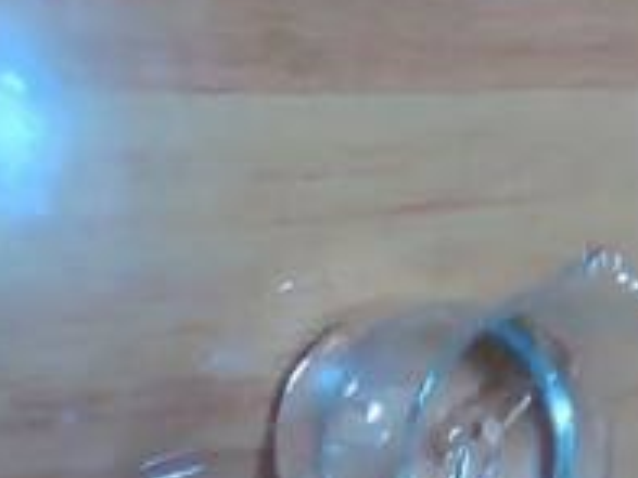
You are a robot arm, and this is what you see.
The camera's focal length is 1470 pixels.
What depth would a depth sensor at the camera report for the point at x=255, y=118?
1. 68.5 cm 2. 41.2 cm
2
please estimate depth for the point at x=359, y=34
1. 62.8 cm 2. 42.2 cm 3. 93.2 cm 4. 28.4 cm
2
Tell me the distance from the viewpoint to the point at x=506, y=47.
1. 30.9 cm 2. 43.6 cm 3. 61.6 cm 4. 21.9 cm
2
